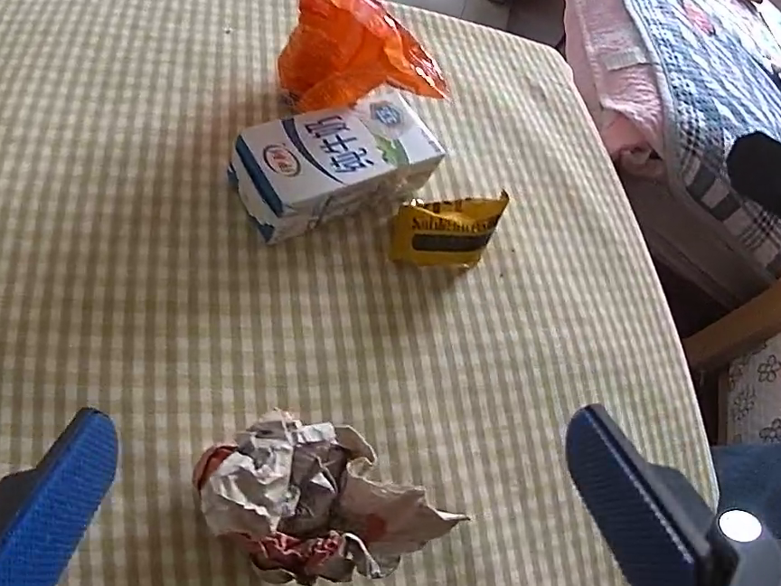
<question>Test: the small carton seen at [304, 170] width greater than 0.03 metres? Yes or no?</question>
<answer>yes</answer>
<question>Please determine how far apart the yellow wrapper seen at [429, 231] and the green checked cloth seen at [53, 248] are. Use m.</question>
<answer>~0.195 metres</answer>
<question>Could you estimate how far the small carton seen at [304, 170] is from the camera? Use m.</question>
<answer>~0.272 metres</answer>
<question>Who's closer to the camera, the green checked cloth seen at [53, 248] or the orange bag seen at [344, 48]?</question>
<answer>the green checked cloth</answer>
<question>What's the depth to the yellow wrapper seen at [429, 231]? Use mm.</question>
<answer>~297 millimetres</answer>
